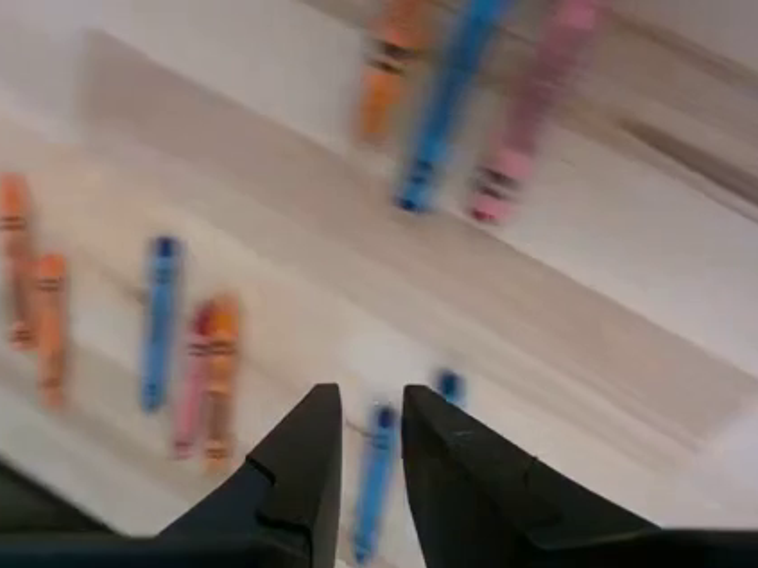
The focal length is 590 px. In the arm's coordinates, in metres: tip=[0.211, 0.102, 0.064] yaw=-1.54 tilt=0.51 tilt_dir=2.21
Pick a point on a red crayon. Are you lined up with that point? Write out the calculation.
Red crayon: at (504, 171)
Spot straight below the gripper: (474, 245)
Gap right in the picture ≈ 0.005 m
Gap up in the picture ≈ 0.023 m
Picture right, in the arm's axes = (cos(yaw), sin(yaw)) = (cos(-1.54), sin(-1.54)) = (0.031, -1.000)
Picture up, in the arm's axes = (-sin(yaw), cos(yaw)) = (1.000, 0.031)
Move = gap right × picture right + gap up × picture up = 0.005 × (0.031, -1.000) + 0.023 × (1.000, 0.031) = (0.023, -0.004) m
Target = tip + move = (0.211, 0.102) + (0.023, -0.004) = (0.234, 0.098) m
Distance to move = √(0.023² + (-0.004)²) = 0.023 m
Lined up (within 0.02 m)? 0.023 ≥ 0.02, so no
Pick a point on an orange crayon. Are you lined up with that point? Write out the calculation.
Orange crayon: at (51, 330)
Spot straight below the gripper: (474, 245)
Gap right in the picture ≈ -0.173 m
Gap up in the picture ≈ -0.080 m
Picture right, in the arm's axes = (cos(yaw), sin(yaw)) = (cos(-1.54), sin(-1.54)) = (0.031, -1.000)
Picture up, in the arm's axes = (-sin(yaw), cos(yaw)) = (1.000, 0.031)
Move = gap right × picture right + gap up × picture up = -0.173 × (0.031, -1.000) + (-0.080) × (1.000, 0.031) = (-0.085, 0.171) m
Target = tip + move = (0.211, 0.102) + (-0.085, 0.171) = (0.126, 0.273) m
Distance to move = √((-0.085)² + 0.171²) = 0.191 m
Lined up (within 0.02 m)? 0.191 ≥ 0.02, so no
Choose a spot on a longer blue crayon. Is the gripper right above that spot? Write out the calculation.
Longer blue crayon: at (165, 248)
Spot straight below the gripper: (474, 245)
Gap right in the picture ≈ -0.104 m
Gap up in the picture ≈ -0.024 m
Picture right, in the arm's axes = (cos(yaw), sin(yaw)) = (cos(-1.54), sin(-1.54)) = (0.031, -1.000)
Picture up, in the arm's axes = (-sin(yaw), cos(yaw)) = (1.000, 0.031)
Move = gap right × picture right + gap up × picture up = -0.104 × (0.031, -1.000) + (-0.024) × (1.000, 0.031) = (-0.027, 0.103) m
Target = tip + move = (0.211, 0.102) + (-0.027, 0.103) = (0.184, 0.205) m
Distance to move = √((-0.027)² + 0.103²) = 0.106 m
Lined up (within 0.02 m)? 0.106 ≥ 0.02, so no
